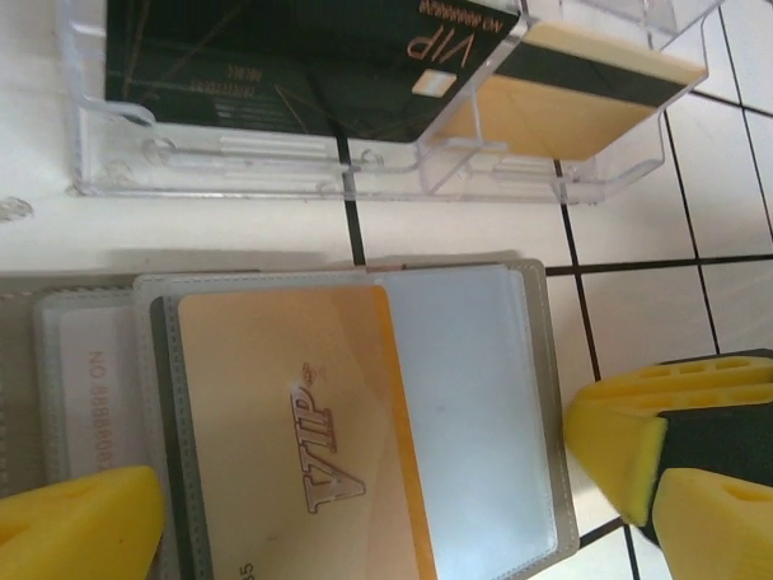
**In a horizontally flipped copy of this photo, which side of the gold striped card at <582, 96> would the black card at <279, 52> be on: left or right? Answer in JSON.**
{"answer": "right"}

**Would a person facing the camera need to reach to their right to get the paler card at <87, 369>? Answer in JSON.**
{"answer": "yes"}

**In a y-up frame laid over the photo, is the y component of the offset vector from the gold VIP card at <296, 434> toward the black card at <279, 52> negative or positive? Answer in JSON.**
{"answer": "positive"}

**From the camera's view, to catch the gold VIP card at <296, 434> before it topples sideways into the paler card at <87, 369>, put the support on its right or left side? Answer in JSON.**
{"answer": "left"}

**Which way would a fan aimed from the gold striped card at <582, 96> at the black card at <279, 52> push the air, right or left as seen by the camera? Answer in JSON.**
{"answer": "left"}

